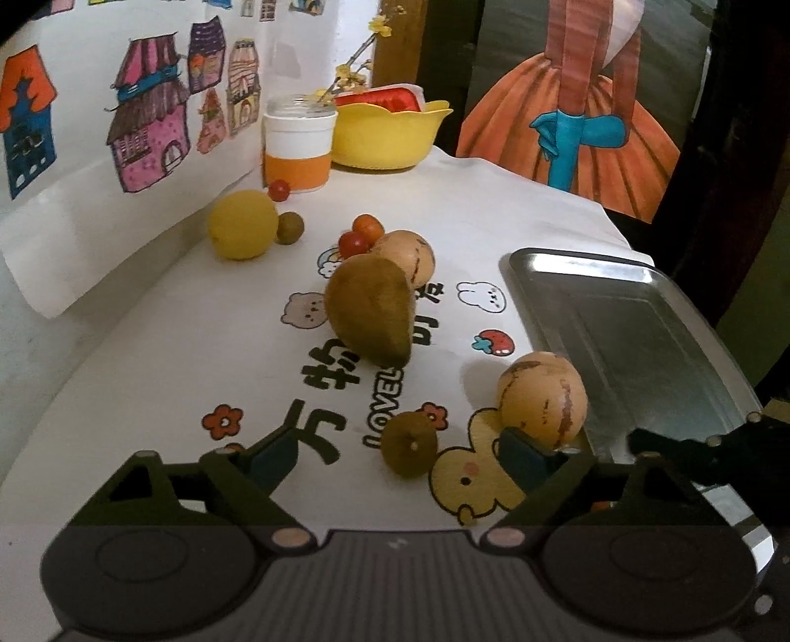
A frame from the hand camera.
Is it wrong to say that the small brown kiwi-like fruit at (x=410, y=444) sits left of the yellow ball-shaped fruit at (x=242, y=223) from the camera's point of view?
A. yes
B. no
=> A.
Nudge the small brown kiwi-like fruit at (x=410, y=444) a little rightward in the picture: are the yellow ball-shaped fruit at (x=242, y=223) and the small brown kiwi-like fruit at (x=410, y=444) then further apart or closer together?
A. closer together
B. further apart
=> B.
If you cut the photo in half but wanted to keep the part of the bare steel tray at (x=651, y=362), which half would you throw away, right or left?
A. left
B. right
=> A.
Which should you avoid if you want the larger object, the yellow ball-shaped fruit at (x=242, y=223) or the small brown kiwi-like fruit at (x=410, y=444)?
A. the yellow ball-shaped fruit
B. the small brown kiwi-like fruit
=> B.
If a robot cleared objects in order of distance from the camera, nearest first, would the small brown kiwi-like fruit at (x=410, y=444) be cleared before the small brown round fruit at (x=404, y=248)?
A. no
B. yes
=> B.
